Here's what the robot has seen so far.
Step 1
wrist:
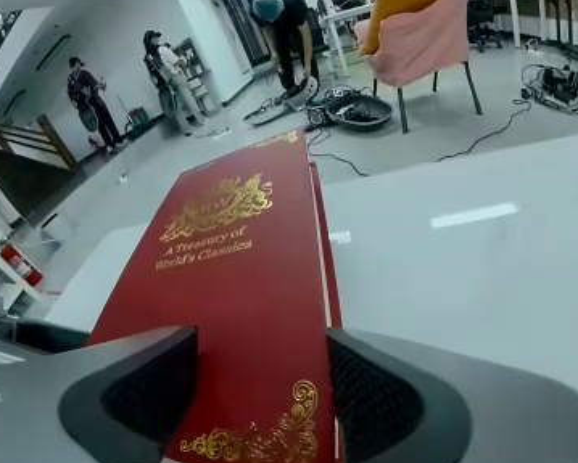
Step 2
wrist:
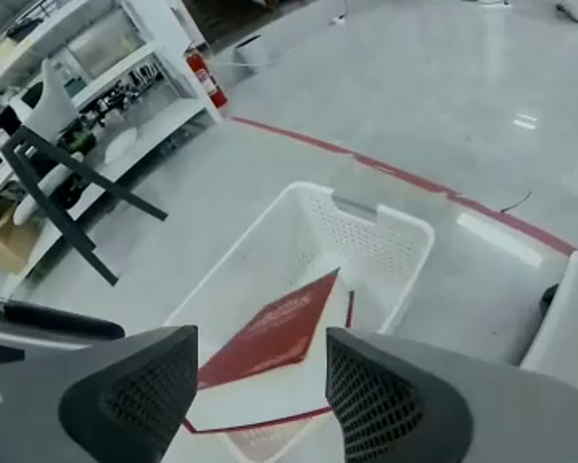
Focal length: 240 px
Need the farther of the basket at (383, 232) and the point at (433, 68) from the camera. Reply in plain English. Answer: The point at (433, 68), by depth.
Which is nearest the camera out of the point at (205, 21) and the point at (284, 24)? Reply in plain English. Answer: That would be the point at (284, 24).
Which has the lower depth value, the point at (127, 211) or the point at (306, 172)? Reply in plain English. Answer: It looks like the point at (306, 172) is nearer.
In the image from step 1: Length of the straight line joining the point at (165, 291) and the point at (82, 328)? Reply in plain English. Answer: I get 33.4cm.
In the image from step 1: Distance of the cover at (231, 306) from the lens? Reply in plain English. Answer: Approximately 10.9cm.
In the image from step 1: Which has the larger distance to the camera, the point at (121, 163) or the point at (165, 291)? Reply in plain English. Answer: the point at (121, 163)
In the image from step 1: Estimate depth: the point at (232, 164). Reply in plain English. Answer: 16.6cm or so.
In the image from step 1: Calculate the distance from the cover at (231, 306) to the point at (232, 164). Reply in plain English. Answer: Around 10.1cm, point to point.
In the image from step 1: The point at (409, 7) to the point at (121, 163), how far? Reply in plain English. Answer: It comes to 335.2cm.
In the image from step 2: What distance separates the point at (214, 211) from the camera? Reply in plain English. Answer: The depth is 84.5cm.
